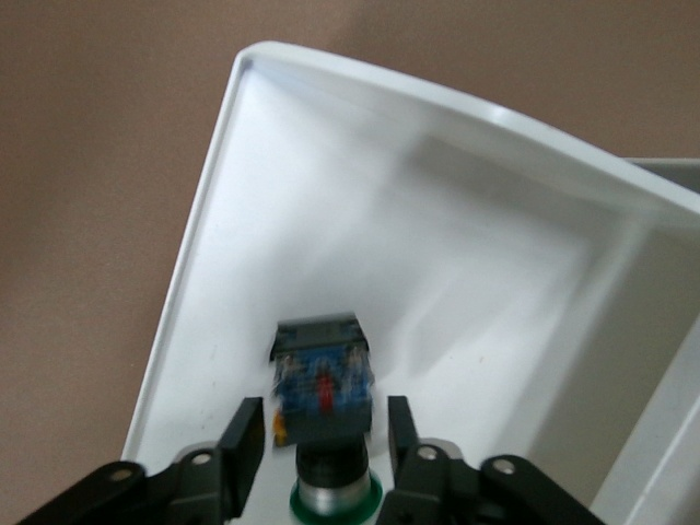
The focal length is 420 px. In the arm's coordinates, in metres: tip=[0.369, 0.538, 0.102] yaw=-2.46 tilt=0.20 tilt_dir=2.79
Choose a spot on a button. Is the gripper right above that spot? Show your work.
Button: pixel (323, 376)
Spot straight below the gripper: (324, 418)
Offset right in the picture ≈ 0.001 m
Offset up in the picture ≈ 0.017 m
Picture right, in the arm's axes = (cos(yaw), sin(yaw)) = (cos(-2.46), sin(-2.46)) = (-0.777, -0.630)
Picture up, in the arm's axes = (-sin(yaw), cos(yaw)) = (0.630, -0.777)
Move = offset right · picture right + offset up · picture up = 0.001 · (-0.777, -0.630) + 0.017 · (0.630, -0.777) = (0.010, -0.014) m
Goal = tip + move = (0.369, 0.538) + (0.010, -0.014) = (0.379, 0.524) m
Distance to move = √(0.010² + (-0.014)²) = 0.017 m
Lined up (within 0.02 m)? 0.017 < 0.02, so yes
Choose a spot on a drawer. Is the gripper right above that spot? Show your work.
Drawer: pixel (461, 253)
Spot straight below the gripper: (324, 418)
Offset right in the picture ≈ 0.072 m
Offset up in the picture ≈ 0.048 m
Picture right, in the arm's axes = (cos(yaw), sin(yaw)) = (cos(-2.46), sin(-2.46)) = (-0.777, -0.630)
Picture up, in the arm's axes = (-sin(yaw), cos(yaw)) = (0.630, -0.777)
Move = offset right · picture right + offset up · picture up = 0.072 · (-0.777, -0.630) + 0.048 · (0.630, -0.777) = (-0.026, -0.083) m
Goal = tip + move = (0.369, 0.538) + (-0.026, -0.083) = (0.343, 0.455) m
Distance to move = √((-0.026)² + (-0.083)²) = 0.087 m
Lined up (within 0.02 m)? 0.087 ≥ 0.02, so no
